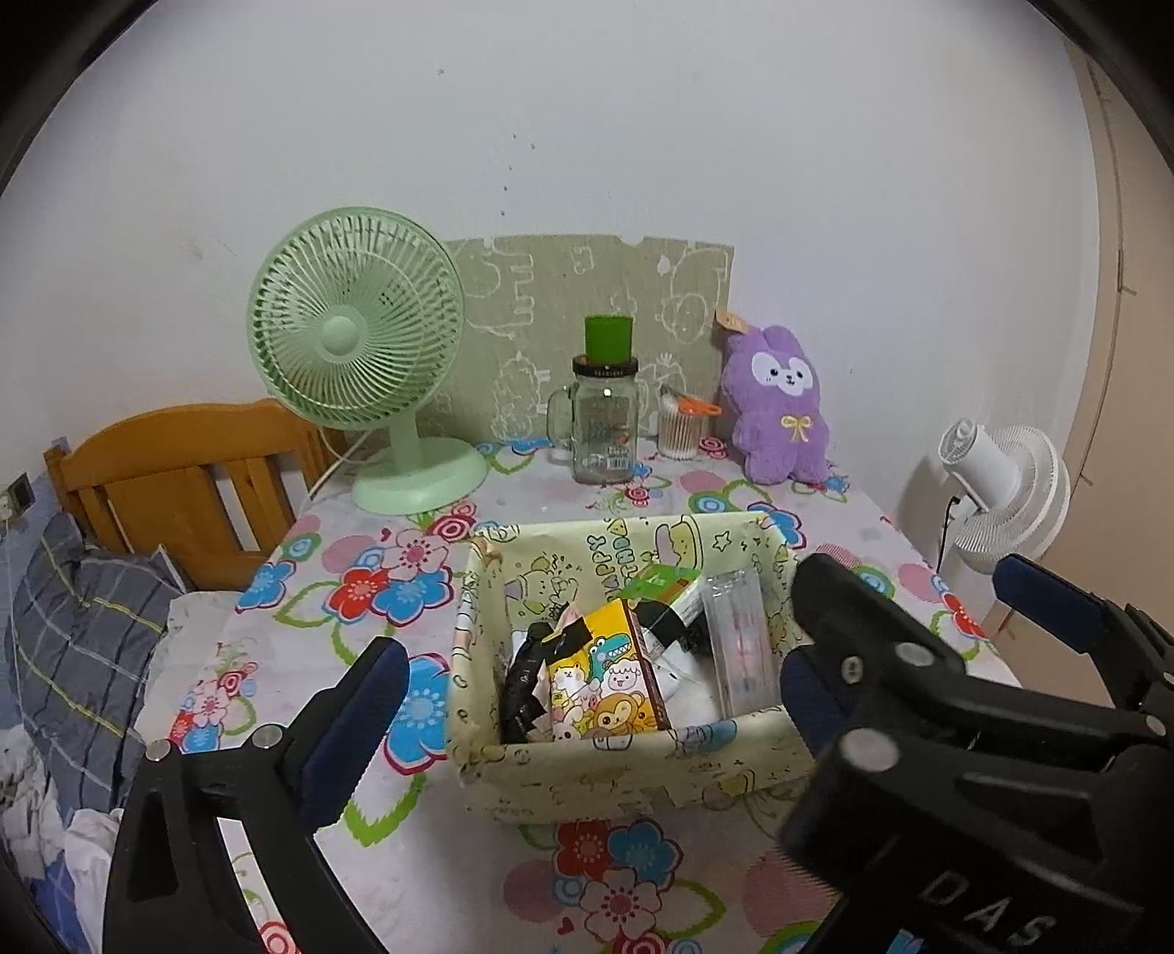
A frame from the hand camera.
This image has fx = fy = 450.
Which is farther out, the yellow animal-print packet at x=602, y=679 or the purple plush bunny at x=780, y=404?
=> the purple plush bunny
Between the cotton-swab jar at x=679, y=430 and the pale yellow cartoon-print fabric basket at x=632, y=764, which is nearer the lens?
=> the pale yellow cartoon-print fabric basket
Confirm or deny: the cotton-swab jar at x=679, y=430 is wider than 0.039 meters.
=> yes
